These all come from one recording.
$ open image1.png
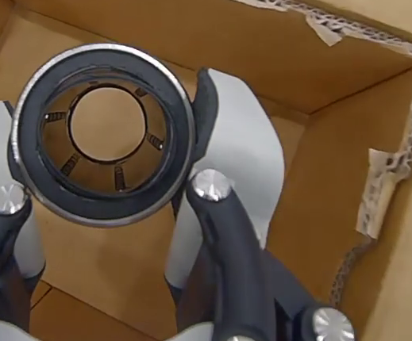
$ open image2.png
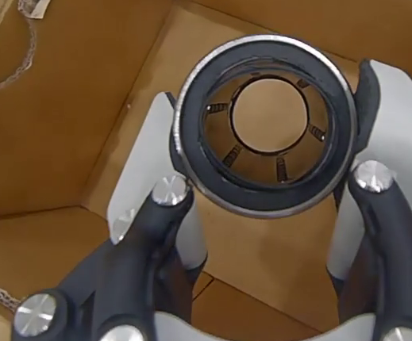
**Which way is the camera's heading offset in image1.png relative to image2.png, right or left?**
Right

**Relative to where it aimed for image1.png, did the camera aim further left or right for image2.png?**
Left

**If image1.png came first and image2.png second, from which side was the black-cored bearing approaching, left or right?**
Left

